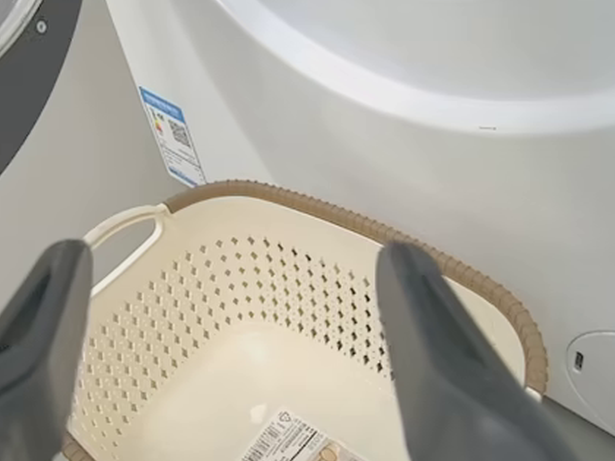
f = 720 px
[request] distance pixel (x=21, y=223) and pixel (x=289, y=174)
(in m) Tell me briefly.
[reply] Roughly 0.330 m.
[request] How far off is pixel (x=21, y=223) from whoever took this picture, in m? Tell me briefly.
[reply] The depth is 0.708 m.
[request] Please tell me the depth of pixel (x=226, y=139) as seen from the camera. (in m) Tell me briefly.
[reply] Maybe 0.572 m.
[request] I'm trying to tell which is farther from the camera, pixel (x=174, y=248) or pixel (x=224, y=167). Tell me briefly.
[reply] Pixel (x=224, y=167), it's more distant.
